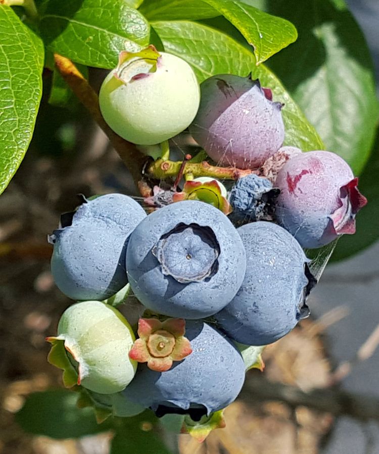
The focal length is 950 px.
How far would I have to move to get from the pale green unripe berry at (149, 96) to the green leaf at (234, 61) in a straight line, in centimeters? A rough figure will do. 3 cm
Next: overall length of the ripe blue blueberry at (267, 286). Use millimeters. 15 mm
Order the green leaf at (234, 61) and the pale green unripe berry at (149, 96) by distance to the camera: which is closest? The pale green unripe berry
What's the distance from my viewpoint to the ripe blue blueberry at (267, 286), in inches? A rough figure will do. 4 in
